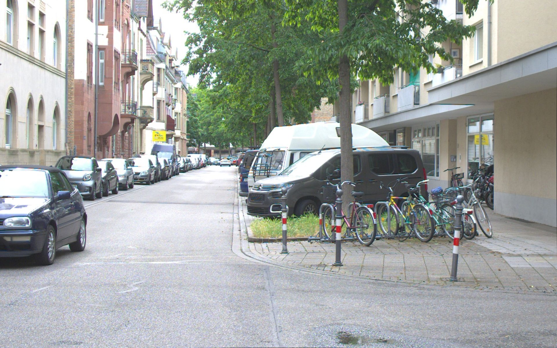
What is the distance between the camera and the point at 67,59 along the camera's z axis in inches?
1819

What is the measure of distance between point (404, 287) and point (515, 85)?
1085 centimetres

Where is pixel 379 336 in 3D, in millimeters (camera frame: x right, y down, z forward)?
(846, 1366, 8212)

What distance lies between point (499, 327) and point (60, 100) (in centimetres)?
3735

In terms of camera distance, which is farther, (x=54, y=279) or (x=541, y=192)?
(x=541, y=192)

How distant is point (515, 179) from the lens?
25035 millimetres

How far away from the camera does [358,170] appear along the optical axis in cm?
2065

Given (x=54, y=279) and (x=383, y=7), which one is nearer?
(x=54, y=279)

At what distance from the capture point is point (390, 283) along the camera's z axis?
12060mm

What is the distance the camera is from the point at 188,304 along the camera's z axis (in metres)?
9.76

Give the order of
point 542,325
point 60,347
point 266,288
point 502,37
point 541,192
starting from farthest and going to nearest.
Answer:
point 502,37, point 541,192, point 266,288, point 542,325, point 60,347

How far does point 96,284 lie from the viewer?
37.7 feet

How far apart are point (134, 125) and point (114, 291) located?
62404 millimetres

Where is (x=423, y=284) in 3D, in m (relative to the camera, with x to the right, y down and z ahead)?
(1.80, 1.39, 12.20)

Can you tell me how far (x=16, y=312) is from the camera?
9296 mm

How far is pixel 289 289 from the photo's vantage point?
11.1m

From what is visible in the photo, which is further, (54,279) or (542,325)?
(54,279)

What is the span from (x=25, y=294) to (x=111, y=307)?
5.17 feet

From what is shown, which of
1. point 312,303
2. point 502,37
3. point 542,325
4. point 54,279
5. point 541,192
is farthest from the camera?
point 502,37

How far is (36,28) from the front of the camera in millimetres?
38580

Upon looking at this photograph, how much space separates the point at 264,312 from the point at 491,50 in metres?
24.5

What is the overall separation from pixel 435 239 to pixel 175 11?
28005 mm

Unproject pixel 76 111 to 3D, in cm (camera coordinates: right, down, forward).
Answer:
(-1071, -314, 5326)
